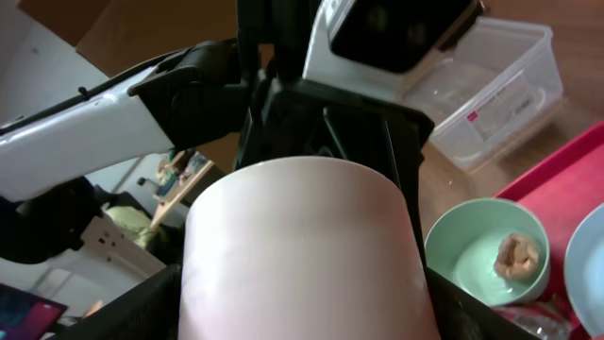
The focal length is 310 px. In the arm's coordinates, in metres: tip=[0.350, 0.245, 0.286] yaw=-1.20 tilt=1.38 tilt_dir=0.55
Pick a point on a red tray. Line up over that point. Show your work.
Red tray: at (559, 190)
Going straight down, the gripper lands at: (298, 281)
Gap right in the picture: about 0.114 m
Gap up in the picture: about 0.195 m
Picture right, in the arm's axes = (cos(yaw), sin(yaw)) = (cos(-1.20), sin(-1.20)) = (0.362, -0.932)
Picture up, in the arm's axes = (-sin(yaw), cos(yaw)) = (0.932, 0.362)
Move = gap right * picture right + gap up * picture up = 0.114 * (0.362, -0.932) + 0.195 * (0.932, 0.362) = (0.223, -0.036) m
Goal = tip + move = (0.350, 0.245) + (0.223, -0.036) = (0.573, 0.209) m
Distance to move = sqrt(0.223^2 + (-0.036)^2) = 0.226 m
Lined up to begin with (within 0.02 m)? 0.226 >= 0.02, so no
